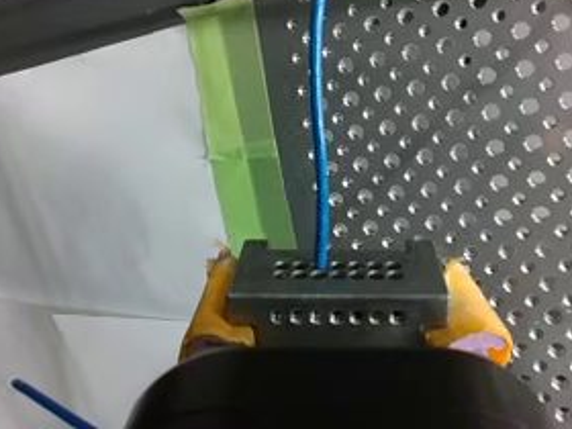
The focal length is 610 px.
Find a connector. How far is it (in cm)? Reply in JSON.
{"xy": [338, 280], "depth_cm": 11.8}
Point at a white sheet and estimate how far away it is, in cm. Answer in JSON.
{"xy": [45, 174], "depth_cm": 47.9}
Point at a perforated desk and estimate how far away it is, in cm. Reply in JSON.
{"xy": [546, 144], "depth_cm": 33.5}
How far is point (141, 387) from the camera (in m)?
0.489
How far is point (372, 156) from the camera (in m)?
0.372
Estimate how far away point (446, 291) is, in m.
0.114
